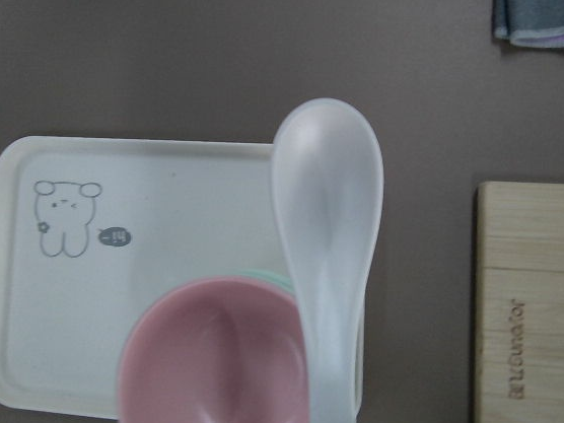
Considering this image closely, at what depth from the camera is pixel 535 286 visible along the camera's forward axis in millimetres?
328

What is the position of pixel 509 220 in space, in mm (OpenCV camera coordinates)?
(163, 7, 333)

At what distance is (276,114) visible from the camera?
37.5 cm

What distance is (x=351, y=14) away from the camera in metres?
0.374

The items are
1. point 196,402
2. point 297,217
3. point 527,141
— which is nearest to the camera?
point 297,217

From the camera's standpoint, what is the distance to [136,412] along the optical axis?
278 millimetres

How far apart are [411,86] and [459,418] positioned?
9.92 inches

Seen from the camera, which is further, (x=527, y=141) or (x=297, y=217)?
(x=527, y=141)

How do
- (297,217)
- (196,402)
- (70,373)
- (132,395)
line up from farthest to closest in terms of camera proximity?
(70,373), (196,402), (132,395), (297,217)

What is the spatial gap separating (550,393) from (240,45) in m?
0.348

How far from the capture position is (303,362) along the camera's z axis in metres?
0.312

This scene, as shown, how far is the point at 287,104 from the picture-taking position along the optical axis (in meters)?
0.375

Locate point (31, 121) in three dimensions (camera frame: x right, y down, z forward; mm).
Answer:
(-212, -77, 401)

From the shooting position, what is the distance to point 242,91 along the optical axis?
380mm

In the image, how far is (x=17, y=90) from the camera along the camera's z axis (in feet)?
1.328

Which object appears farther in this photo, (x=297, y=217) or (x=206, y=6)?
(x=206, y=6)

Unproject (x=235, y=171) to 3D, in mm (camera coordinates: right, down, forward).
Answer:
(-37, -31, 373)

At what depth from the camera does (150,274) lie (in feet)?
1.236

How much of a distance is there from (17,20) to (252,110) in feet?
0.738

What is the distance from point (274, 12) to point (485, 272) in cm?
26.0

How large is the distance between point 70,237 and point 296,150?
282 millimetres

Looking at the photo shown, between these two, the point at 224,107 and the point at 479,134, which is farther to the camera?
the point at 224,107

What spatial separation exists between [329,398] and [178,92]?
30.2 cm
